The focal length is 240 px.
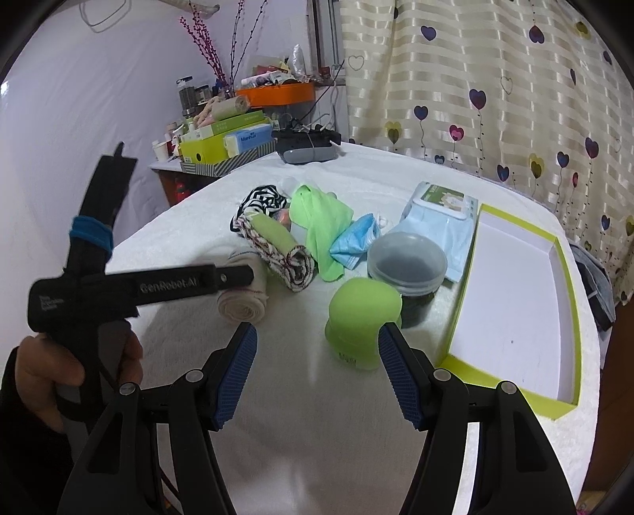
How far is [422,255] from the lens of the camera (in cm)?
19.5

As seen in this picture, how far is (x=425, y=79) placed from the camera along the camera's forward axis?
49.3 cm

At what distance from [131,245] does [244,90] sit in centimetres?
74.0

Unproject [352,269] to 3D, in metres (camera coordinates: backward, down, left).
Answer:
(-0.269, 0.004, -0.041)

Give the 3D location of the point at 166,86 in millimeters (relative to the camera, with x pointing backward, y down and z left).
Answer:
(-765, -864, 714)

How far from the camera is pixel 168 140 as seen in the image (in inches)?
35.23

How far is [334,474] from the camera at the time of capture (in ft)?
0.399

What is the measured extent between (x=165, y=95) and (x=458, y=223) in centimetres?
130.1

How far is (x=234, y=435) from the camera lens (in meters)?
0.145

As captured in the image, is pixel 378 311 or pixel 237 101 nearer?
pixel 378 311

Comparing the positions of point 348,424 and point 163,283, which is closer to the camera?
point 163,283

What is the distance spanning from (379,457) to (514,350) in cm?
16.0

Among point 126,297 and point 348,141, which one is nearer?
point 126,297

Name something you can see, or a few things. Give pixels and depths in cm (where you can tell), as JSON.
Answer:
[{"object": "VR headset", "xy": [307, 149], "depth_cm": 51.5}, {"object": "clear lid", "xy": [406, 264]}, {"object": "wipes pack", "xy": [440, 214], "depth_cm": 22.5}, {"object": "green jar", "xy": [363, 317], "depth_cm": 15.3}, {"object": "yellow-green tray", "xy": [515, 293], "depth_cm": 21.3}]

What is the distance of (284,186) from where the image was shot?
325 mm

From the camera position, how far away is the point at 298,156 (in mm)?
522

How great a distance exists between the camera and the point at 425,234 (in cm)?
22.6

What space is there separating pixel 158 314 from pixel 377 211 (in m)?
0.333
